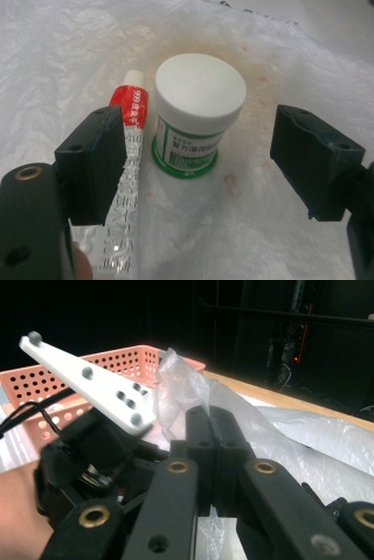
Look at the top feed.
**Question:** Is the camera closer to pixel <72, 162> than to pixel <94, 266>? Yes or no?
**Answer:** Yes.

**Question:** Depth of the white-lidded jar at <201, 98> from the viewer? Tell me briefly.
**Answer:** About 104 millimeters from the camera.

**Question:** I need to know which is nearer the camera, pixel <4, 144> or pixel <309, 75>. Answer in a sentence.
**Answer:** Pixel <4, 144> is nearer.

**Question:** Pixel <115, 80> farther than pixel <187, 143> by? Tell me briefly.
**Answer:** Looks like 59 millimeters.

